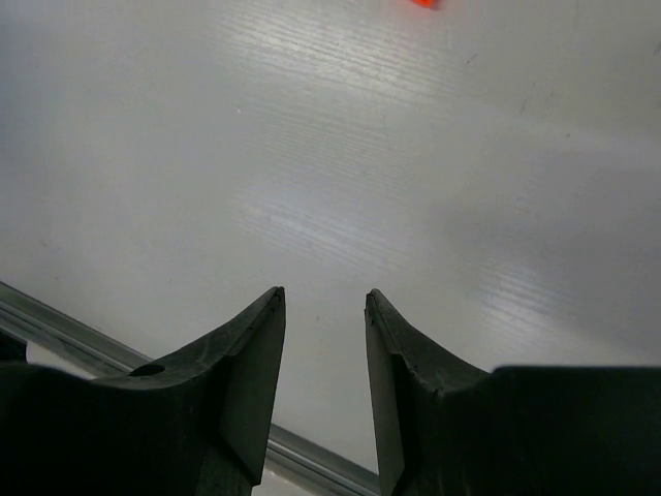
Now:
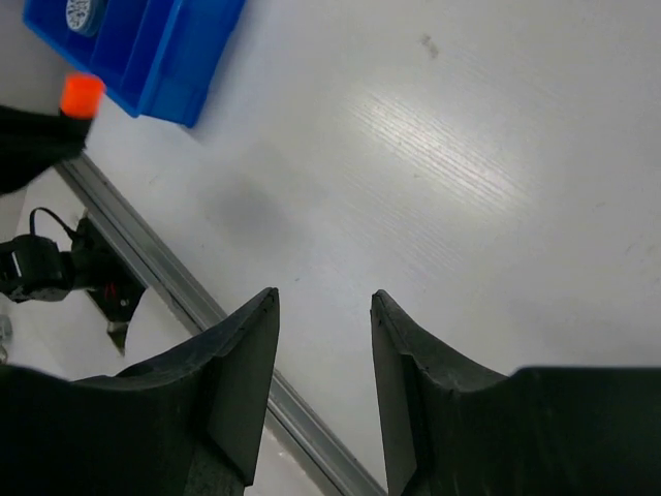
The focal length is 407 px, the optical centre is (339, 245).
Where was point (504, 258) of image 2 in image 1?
[381, 173]
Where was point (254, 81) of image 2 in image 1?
out of view
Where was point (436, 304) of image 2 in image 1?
[327, 256]
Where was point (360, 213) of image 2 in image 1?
[198, 177]
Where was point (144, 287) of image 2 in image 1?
[23, 343]
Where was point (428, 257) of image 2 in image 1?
[295, 204]
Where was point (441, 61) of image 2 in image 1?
out of view
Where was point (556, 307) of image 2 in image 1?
[461, 212]
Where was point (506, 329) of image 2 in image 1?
[414, 258]
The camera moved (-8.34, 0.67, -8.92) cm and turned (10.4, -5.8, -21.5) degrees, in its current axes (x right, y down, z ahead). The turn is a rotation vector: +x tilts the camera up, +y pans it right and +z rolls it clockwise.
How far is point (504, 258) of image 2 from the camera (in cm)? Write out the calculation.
Same point in image 1: (381, 173)
Lens distortion: small
With the camera's turn undone = (381, 173) rotated by (-10.4, 5.8, 21.5) degrees = (432, 274)
Disparity in x = 432 - 504 = -72 px
Pixels from centre = 432 - 339 = 93 px
Depth = (focal length · move right - pixels from centre · move ahead) / disparity = (407 · (-8.34) - 93 · (-8.92)) / (-72) = (-3394.38 - (-829.56)) / (-72) = -2564.82 / (-72) = 35.6 cm
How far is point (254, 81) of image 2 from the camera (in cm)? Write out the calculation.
Same point in image 1: out of view, so can't triangulate
Depth by eye ≈ 48.8 cm
